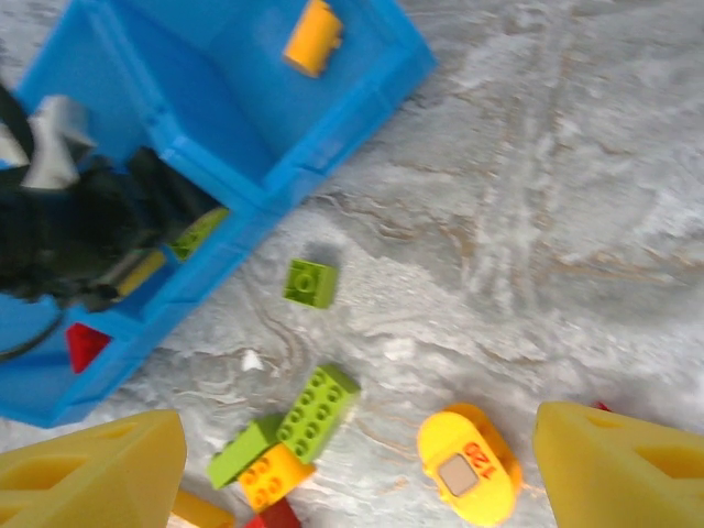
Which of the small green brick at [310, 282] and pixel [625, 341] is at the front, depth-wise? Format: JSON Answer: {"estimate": "pixel [625, 341]"}
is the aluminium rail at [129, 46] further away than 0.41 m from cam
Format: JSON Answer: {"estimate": null}
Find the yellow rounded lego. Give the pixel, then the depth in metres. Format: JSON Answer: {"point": [468, 462], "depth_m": 0.237}
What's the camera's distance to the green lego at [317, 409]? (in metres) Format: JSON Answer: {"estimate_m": 0.296}
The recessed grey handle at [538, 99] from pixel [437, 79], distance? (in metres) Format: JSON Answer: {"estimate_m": null}
